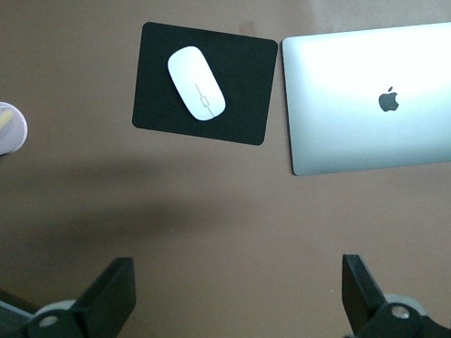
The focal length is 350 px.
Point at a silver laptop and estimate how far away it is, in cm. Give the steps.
Location: (390, 97)
Edge pixels: (382, 29), (394, 166)
Span in pixels = √((394 - 382)² + (166 - 29)²) = 138 px
Physical span ≈ 21.0 cm
Depth = focal length × physical span / span in pixels = 350 × 21.0 / 138 = 53.3 cm
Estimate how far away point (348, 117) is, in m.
0.539
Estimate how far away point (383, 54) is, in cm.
52.9
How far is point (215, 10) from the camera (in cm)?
52.8
